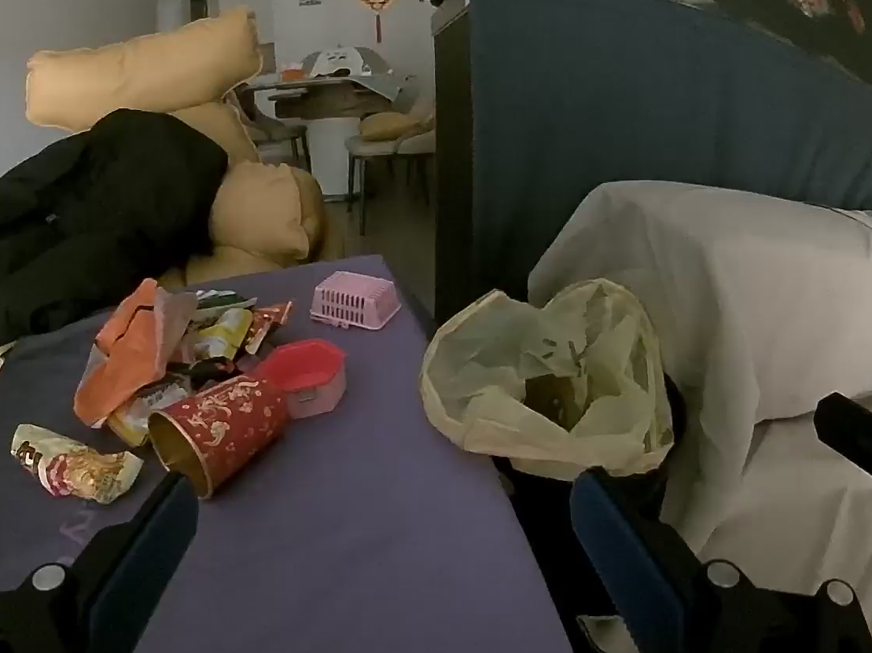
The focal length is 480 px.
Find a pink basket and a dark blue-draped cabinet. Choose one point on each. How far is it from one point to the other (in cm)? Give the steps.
Pink basket: at (352, 297), depth ≈ 46.5 cm
Dark blue-draped cabinet: at (622, 128), depth ≈ 50.8 cm
Difference across the image ≈ 40.1 cm
Depth difference = 50.8 - 46.5 = 4.3 cm
Straight-line distance = √(difference across the image² + depth difference²) = √(40.1² + 4.3²) = 40.3 cm
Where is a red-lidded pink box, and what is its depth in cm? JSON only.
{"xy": [309, 372], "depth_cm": 36.5}
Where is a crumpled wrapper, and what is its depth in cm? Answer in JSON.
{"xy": [73, 467], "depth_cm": 29.0}
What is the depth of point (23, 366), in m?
0.483
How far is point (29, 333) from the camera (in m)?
0.538
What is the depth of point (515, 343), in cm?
40.5
